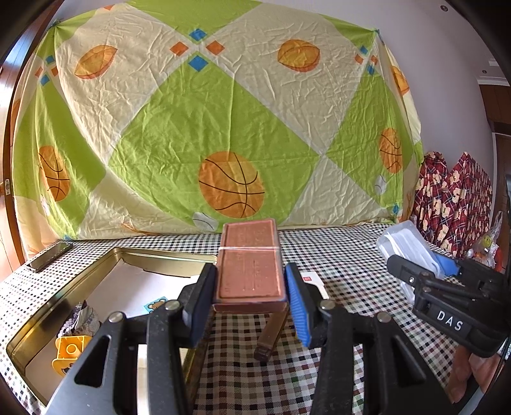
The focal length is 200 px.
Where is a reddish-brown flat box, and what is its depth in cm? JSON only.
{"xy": [251, 261], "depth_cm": 12.0}
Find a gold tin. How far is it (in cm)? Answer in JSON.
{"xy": [105, 255], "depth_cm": 25.7}
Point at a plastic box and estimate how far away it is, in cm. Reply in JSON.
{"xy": [402, 242], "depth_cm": 14.8}
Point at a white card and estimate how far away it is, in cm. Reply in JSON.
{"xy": [311, 277], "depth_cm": 26.9}
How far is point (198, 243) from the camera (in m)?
0.43
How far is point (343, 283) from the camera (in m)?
0.28
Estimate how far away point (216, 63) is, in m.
0.35
